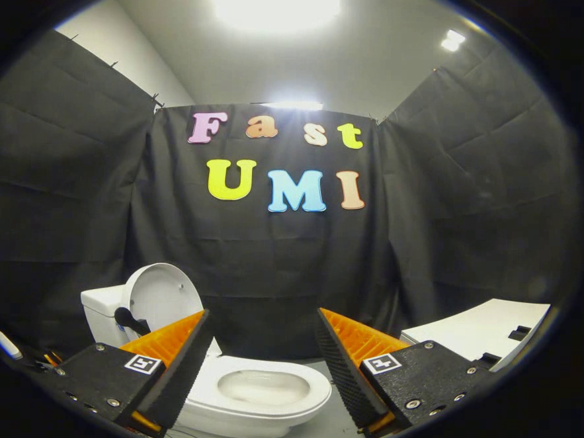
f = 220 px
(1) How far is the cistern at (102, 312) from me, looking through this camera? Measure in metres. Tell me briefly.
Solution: The cistern at (102, 312) is at a depth of 0.268 metres.
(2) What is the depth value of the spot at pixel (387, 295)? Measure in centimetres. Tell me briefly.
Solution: The depth of the spot at pixel (387, 295) is 114.7 centimetres.
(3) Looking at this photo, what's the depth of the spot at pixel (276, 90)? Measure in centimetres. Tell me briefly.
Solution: The spot at pixel (276, 90) has a depth from the camera of 272.7 centimetres.
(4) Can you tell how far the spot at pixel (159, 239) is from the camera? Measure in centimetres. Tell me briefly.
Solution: The spot at pixel (159, 239) appears at a camera distance of 111.0 centimetres.
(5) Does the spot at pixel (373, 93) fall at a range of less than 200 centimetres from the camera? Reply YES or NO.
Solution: NO
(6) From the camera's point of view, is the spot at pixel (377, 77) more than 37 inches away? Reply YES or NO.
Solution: YES
